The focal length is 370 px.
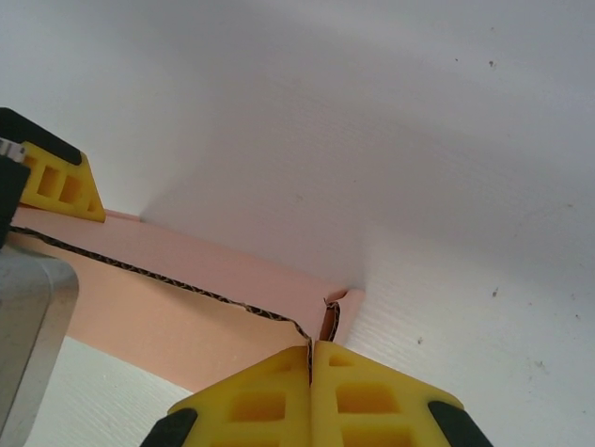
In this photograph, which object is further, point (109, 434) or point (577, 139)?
point (109, 434)

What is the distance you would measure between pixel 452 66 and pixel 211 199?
16.4 cm

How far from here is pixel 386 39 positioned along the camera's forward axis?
8.53 inches

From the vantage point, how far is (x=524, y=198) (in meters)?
0.19

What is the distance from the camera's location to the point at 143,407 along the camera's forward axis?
231 millimetres

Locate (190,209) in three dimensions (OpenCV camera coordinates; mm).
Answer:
(-69, -9, 236)

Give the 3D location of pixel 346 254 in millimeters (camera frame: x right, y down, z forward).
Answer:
(28, 18, 212)

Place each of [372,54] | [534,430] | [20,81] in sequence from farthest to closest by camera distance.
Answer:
1. [20,81]
2. [372,54]
3. [534,430]

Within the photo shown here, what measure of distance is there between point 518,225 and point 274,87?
0.16 metres

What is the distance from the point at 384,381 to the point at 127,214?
22.0 centimetres

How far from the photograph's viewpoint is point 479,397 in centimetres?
19.0

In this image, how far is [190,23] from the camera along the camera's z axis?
0.25 metres

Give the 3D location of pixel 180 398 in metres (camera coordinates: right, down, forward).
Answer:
(-0.072, 0.108, 0.226)

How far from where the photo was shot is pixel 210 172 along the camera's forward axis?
235 millimetres

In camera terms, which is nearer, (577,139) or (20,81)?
(577,139)

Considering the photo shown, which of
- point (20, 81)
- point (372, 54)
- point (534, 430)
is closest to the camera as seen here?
point (534, 430)

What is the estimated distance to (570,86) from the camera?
0.19m

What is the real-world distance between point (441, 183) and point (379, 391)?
0.16 meters

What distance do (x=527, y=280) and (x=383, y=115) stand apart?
0.391 ft

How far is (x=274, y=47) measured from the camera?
232 mm

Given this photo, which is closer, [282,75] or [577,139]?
[577,139]

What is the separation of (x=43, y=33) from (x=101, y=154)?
0.371ft

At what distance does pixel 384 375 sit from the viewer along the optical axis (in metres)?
0.07
